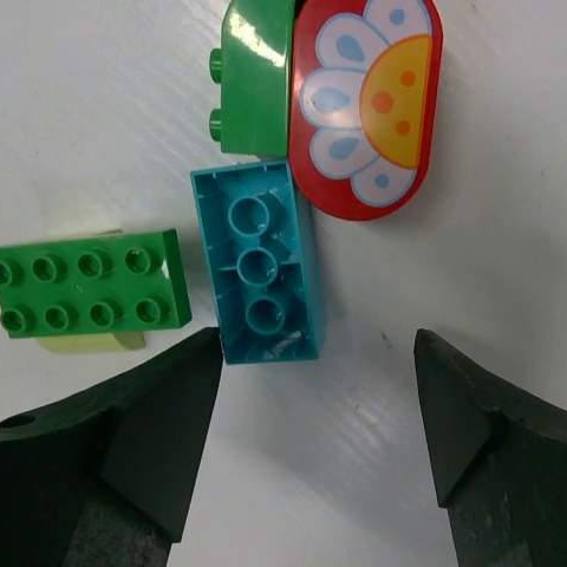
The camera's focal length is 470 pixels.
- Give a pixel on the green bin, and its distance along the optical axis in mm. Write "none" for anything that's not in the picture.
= none
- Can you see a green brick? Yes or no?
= yes
